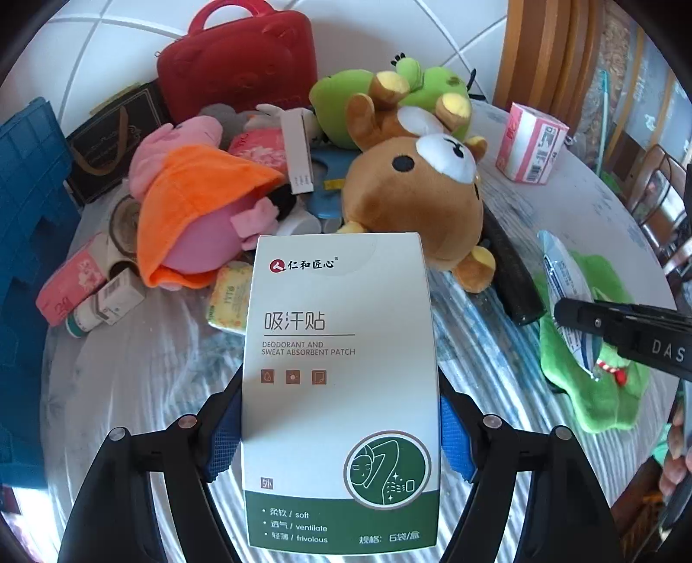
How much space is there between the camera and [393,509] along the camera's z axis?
70 mm

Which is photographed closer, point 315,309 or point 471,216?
point 315,309

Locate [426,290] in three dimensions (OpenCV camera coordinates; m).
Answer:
(0.034, -0.002, 0.103)

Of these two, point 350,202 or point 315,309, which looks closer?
point 315,309

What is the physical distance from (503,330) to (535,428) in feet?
0.30

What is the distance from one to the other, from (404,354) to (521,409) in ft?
0.51

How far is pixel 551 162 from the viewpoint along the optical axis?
0.888 ft

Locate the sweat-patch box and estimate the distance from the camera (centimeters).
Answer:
[340,390], 8.9 centimeters

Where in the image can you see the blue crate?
(30, 243)

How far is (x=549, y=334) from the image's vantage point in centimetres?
17.9

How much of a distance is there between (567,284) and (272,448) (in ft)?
0.62

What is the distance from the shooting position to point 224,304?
192 millimetres

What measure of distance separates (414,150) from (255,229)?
12.5cm

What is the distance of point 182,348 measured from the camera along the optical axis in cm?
20.2

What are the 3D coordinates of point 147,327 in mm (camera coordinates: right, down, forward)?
(-193, 31, 213)

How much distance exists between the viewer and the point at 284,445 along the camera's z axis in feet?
0.27

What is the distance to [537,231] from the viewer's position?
258 millimetres

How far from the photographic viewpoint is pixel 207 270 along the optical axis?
191mm
